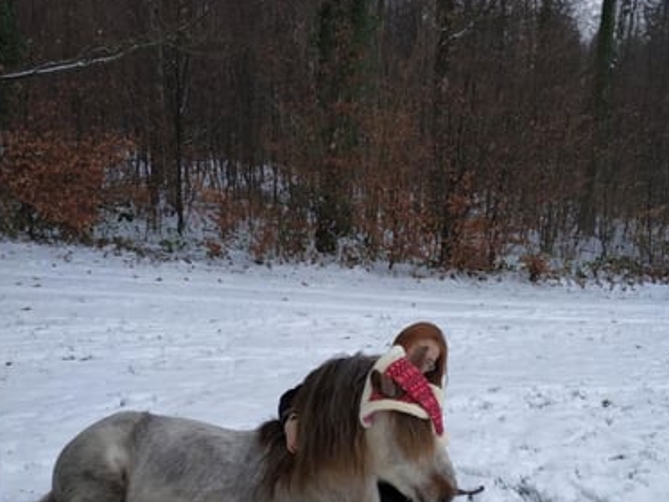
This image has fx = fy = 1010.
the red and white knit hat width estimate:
25 cm
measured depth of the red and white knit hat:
330 cm
